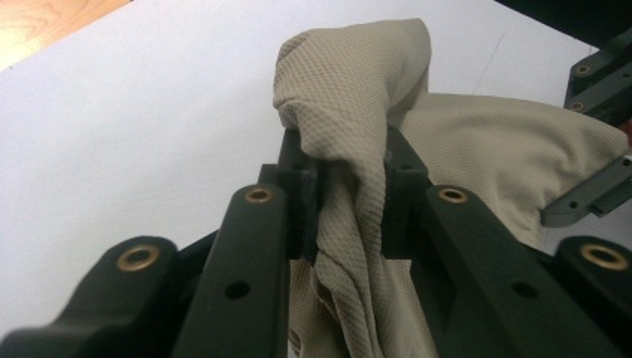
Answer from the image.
I'd like the distance from the camera to pixel (453, 191).
=> 8.0cm
Pixel (562, 142): less than 9cm from camera?
=> Nope
Determine whether pixel (228, 23) or pixel (212, 334) is closer to the camera.
=> Pixel (212, 334)
Tell me the distance between the camera and pixel (137, 45).
=> 26.2cm
How far does the camera sit from pixel (45, 87)?
=> 22.8cm
What is the depth value of pixel (139, 99)?
=> 23.7cm
